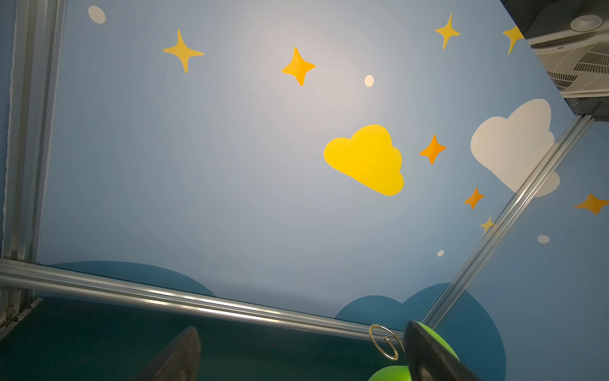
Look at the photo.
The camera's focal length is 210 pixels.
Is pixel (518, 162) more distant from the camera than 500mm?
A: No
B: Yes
B: Yes
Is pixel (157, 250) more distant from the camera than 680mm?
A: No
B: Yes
A: No
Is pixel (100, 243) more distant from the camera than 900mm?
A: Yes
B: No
B: No
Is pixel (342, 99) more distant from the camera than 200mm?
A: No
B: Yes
B: Yes
